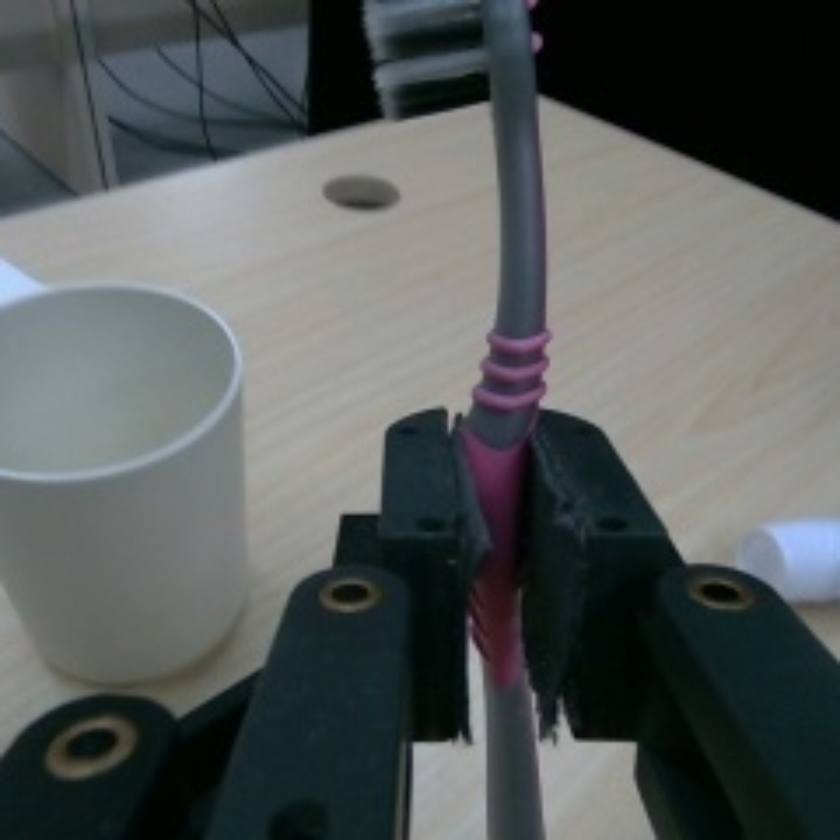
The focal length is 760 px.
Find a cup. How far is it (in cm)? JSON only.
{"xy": [92, 488], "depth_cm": 16.5}
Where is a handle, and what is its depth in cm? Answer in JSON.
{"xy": [491, 509], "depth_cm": 9.6}
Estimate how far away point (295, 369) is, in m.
0.35
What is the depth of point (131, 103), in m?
1.84
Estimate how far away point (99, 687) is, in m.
0.23
